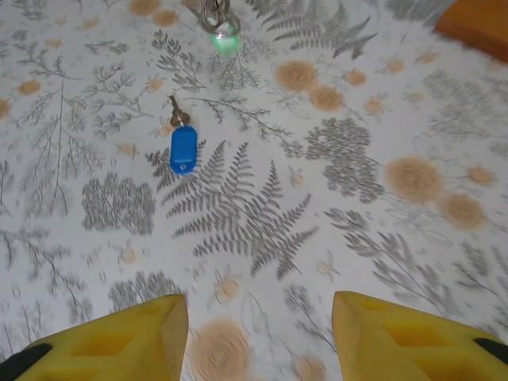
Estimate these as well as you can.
Move the end effector until it points at the greenish key @ (225,40) — how far in each direction, sideways and vertical?
Left 33 millimetres; up 78 millimetres

Should the end effector go left or right so it's aligned with the blue key @ (183,147)?
Left

tcp to the greenish key @ (225,40) along the approach axis, how far
303 millimetres

